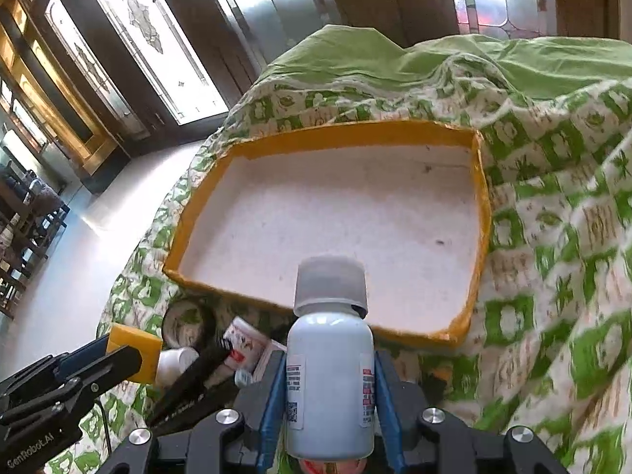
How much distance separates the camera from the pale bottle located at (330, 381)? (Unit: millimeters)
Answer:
97 millimeters
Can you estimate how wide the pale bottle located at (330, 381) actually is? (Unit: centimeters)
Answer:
3.2 centimeters
